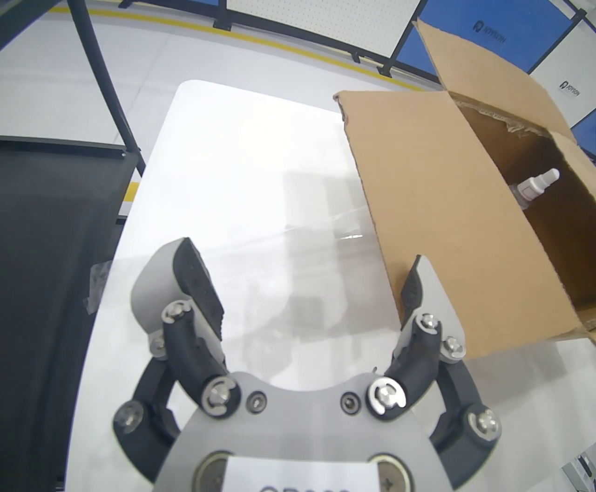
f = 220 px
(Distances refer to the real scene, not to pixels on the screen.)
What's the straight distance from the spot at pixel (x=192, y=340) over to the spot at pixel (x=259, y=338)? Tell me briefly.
16 centimeters

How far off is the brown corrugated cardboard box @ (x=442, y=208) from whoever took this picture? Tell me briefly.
15 centimeters.

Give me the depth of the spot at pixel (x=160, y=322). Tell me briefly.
I'd say 8 centimeters.

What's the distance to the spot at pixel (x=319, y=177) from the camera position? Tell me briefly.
Depth: 34 centimeters.

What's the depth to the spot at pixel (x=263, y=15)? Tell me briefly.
About 163 centimeters.

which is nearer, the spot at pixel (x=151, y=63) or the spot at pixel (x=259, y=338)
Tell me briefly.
That's the spot at pixel (x=259, y=338).

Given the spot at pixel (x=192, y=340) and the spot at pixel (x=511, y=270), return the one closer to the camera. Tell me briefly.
Pretty sure it's the spot at pixel (x=192, y=340).

